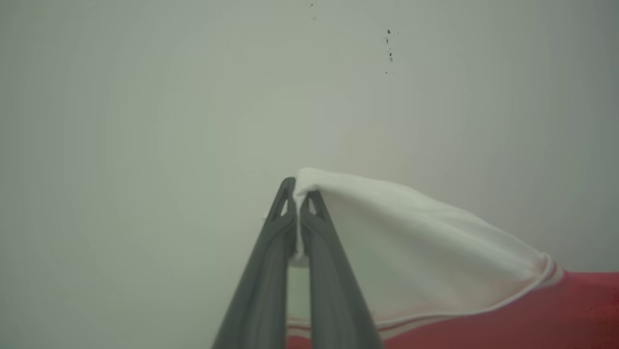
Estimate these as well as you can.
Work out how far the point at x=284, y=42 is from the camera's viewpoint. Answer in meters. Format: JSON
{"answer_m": 0.377}
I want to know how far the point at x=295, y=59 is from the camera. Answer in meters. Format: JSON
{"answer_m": 0.380}
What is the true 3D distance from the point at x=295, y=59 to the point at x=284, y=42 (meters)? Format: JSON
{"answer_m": 0.030}
